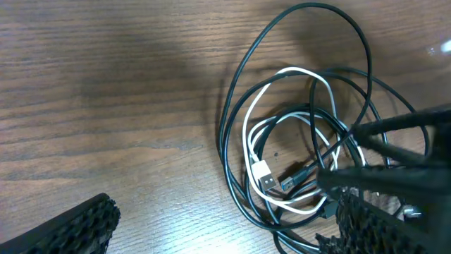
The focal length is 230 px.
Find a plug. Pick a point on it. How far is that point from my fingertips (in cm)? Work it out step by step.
Where the fingertips would meet: at (224, 208), depth ≈ 9.5 cm
Plug: at (261, 168), depth ≈ 22.4 cm
Ahead = object depth - fingertip depth = 22.4 - 9.5 = 12.9 cm
Right of the fingertips ≈ 3.4 cm
Down from the fingertips ≈ 0.7 cm
Distance = √(ahead² + right² + down²) = √(12.9² + 3.4² + 0.7²) = 13.4 cm
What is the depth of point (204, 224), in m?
0.210
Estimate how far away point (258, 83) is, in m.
0.244
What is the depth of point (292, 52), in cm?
26.5
